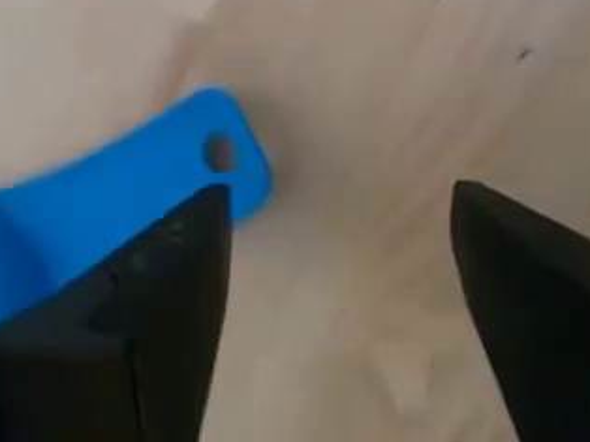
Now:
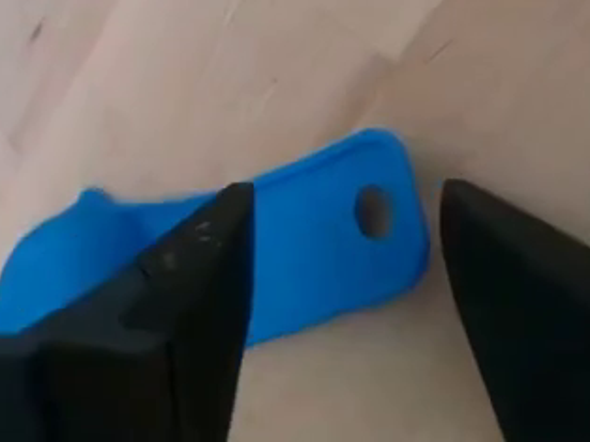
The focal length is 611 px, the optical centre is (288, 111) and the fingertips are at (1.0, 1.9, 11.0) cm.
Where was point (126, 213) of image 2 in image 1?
out of view
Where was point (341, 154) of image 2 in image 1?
[181, 112]
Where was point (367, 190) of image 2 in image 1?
[210, 138]
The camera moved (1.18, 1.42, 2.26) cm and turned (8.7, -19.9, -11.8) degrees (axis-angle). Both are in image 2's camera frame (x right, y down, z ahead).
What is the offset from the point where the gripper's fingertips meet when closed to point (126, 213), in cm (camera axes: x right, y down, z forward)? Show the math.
In image 1: out of view, so can't triangulate
Depth by eye ~ 16.3 cm
Right of the camera = (x - centre x) * depth / focal length = (126 - 288) * 16.3 / 611 = -4.3 cm
Down from the camera = (y - centre y) * depth / focal length = (213 - 111) * 16.3 / 611 = 2.7 cm
Offset = (right, down, depth) - fingertips = (-4.3, 2.7, 16.3) - (1.0, 1.9, 11.0) = (-5.3, 0.8, 5.3) cm
Between the fingers? no
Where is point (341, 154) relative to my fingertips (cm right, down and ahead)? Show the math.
In image 1: (181, 112)
Lens distortion: small
With the camera's turn undone = (181, 112) rotated by (-8.7, 19.9, 11.8) degrees = (387, 206)
Shift in y = 206 - 154 = 52 px
Pixels from centre = 206 - 111 = 95 px
Depth = (focal length * move down - pixels from centre * move ahead) / shift = (611 * 1.42 - 95 * 2.26) / 52 = (867.62 - 214.7) / 52 = 652.92 / 52 = 12.6 cm
Right of the camera = (x - centre x) * depth / focal length = (341 - 288) * 12.6 / 611 = 1.1 cm
Down from the camera = (y - centre y) * depth / focal length = (154 - 111) * 12.6 / 611 = 0.9 cm
Offset = (right, down, depth) - fingertips = (1.1, 0.9, 12.6) - (1.0, 1.9, 11.0) = (0.1, -1.0, 1.6) cm
Between the fingers? no
